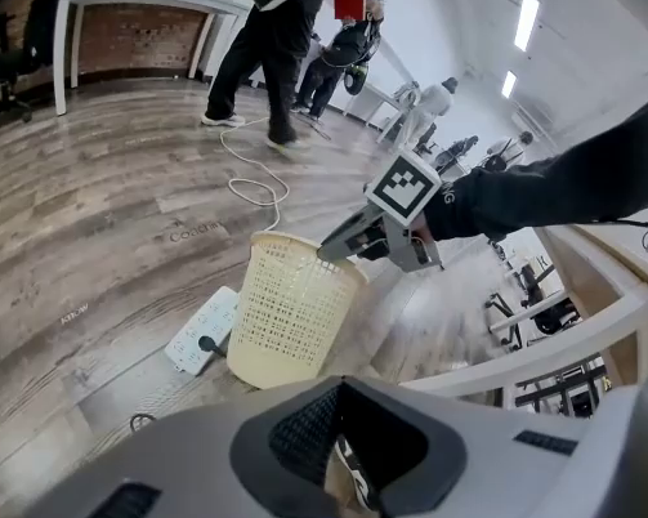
please estimate depth for pixel (308, 272) 30 cm
Taking depth into account, what's the distance between pixel (430, 294) and the white power strip at (199, 331)? It may not be in the frame, in which case answer not visible. 108 cm
